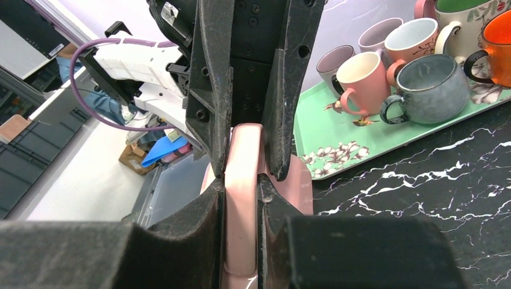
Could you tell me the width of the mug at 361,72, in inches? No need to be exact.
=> 3 in
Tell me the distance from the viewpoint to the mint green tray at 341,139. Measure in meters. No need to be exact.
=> 0.54 m
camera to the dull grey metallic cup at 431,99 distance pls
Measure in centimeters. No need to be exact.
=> 38 cm
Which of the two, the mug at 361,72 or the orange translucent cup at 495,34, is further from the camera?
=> the mug
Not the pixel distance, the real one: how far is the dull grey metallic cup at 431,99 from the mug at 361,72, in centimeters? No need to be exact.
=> 14 cm
